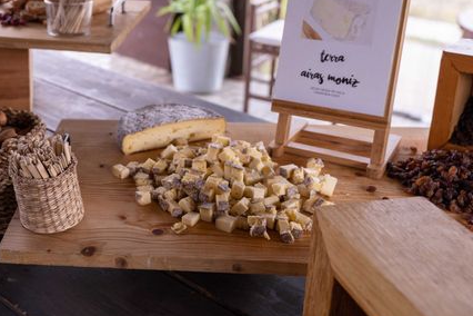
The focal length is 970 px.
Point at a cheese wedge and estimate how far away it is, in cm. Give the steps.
Location: (167, 126)
Opposite edges: (118, 132), (224, 119)
Apparent size = √((224 - 118)² + (132 - 119)²) = 107 px
Real size ≈ 19.9 cm
Distance from the camera = focal length × real size / apparent size = 970 × 19.9 / 107 = 180.4 cm
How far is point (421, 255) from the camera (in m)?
1.18
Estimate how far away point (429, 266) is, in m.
1.16
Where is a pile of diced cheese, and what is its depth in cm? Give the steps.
Location: (232, 188)
Opposite edges: (112, 170), (330, 204)
Apparent size = √((330 - 112)² + (204 - 170)²) = 221 px
Real size ≈ 35.6 cm
Distance from the camera = focal length × real size / apparent size = 970 × 35.6 / 221 = 156.3 cm
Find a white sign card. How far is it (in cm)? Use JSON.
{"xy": [342, 29], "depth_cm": 165.6}
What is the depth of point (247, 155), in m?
1.64
